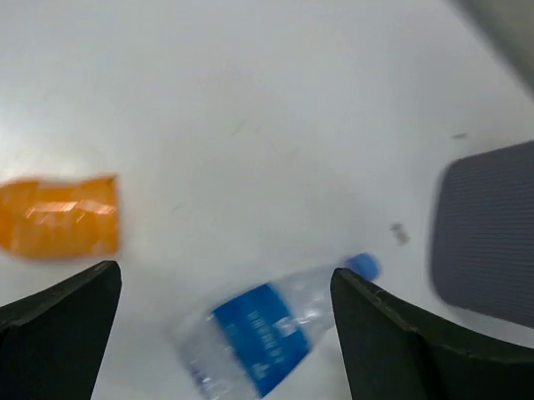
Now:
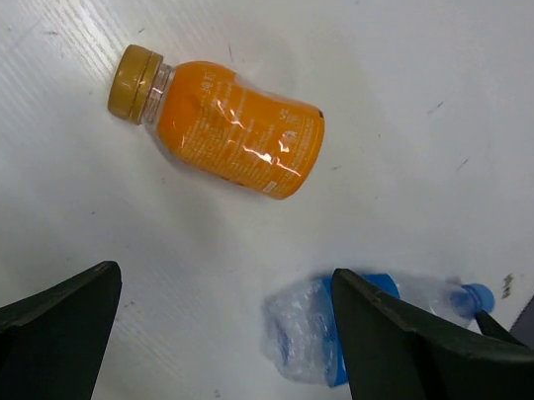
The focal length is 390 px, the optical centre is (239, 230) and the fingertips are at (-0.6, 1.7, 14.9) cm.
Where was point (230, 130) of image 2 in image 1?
[39, 222]
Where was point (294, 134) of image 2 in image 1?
[90, 202]
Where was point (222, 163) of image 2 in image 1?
[49, 246]
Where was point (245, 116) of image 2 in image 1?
[46, 207]
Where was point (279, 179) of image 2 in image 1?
[97, 238]
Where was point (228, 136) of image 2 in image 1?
[40, 227]
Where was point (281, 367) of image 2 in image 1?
[200, 397]
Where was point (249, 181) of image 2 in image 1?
[79, 249]
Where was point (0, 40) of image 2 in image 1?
out of view
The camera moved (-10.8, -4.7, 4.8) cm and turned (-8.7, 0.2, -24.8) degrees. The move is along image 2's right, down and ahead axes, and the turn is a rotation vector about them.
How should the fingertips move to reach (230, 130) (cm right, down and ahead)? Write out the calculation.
Same point in image 1: (39, 222)
Lens distortion: small
Without the rotation = (39, 222) rotated by (8.7, -0.2, 24.8) degrees = (66, 77)
Shift in x = 66 − 230 = -164 px
Pixels from centre = 66 − 239 = -173 px
Depth = (focal length × move right − pixels from centre × move ahead) ÷ shift = (390 × (-10.8) − (-173) × 4.8) ÷ (-164) = (-4212 − (-830.4)) ÷ (-164) = -3381.6 ÷ (-164) = 20.6 cm
Right of the camera = (x − centre x) × depth ÷ focal length = (230 − 239) × 20.6 ÷ 390 = -0.5 cm
Down from the camera = (y − centre y) × depth ÷ focal length = (130 − 230) × 20.6 ÷ 390 = -5.3 cm
From the fingertips = (right, down, depth) − fingertips = (-0.5, -5.3, 20.6) − (-0.6, 1.7, 14.9) = (0.1, -7.0, 5.7) cm
Between the fingers? no
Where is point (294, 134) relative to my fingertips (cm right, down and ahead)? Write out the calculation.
Same point in image 1: (90, 202)
Lens distortion: small
Without the rotation = (90, 202) rotated by (8.7, -0.2, 24.8) degrees = (123, 80)
Shift in x = 123 − 294 = -171 px
Pixels from centre = 123 − 239 = -116 px
Depth = (focal length × move right − pixels from centre × move ahead) ÷ shift = (390 × (-10.8) − (-116) × 4.8) ÷ (-171) = (-4212 − (-556.8)) ÷ (-171) = -3655.2 ÷ (-171) = 21.4 cm
Right of the camera = (x − centre x) × depth ÷ focal length = (294 − 239) × 21.4 ÷ 390 = 3.0 cm
Down from the camera = (y − centre y) × depth ÷ focal length = (134 − 230) × 21.4 ÷ 390 = -5.3 cm
From the fingertips = (right, down, depth) − fingertips = (3.0, -5.3, 21.4) − (-0.6, 1.7, 14.9) = (3.6, -7.0, 6.5) cm
Between the fingers? no
